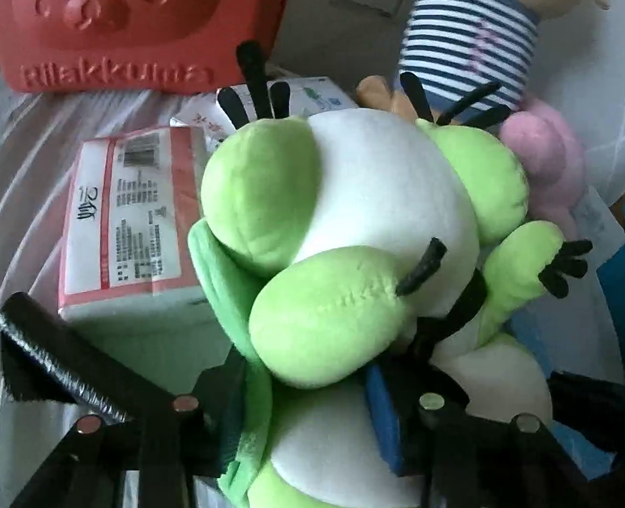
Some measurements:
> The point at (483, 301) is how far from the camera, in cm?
12 cm.
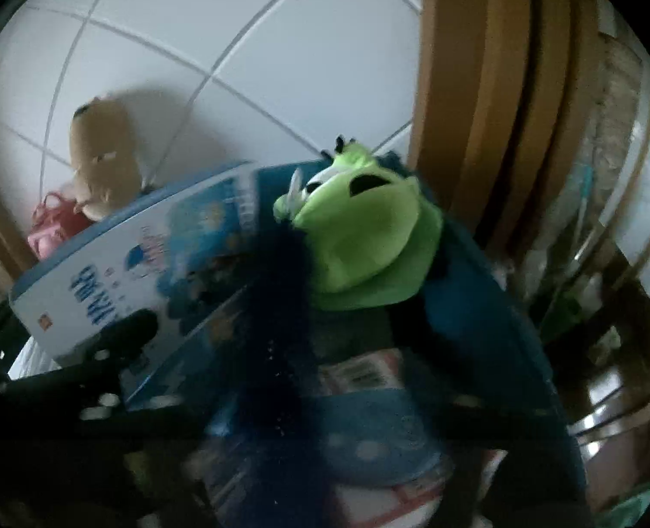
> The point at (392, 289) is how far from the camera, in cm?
25 cm.
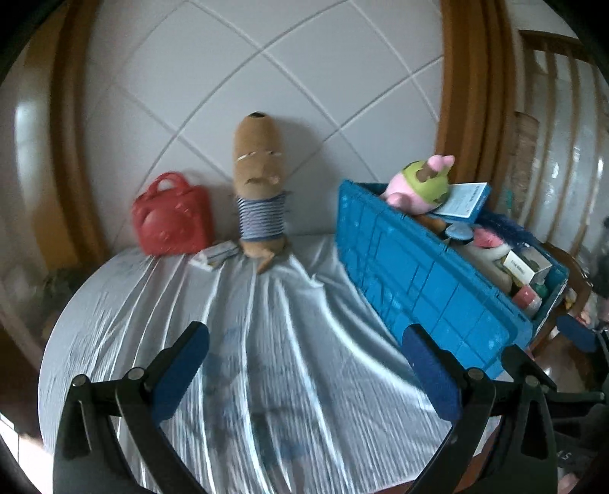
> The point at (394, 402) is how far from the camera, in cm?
39 cm.
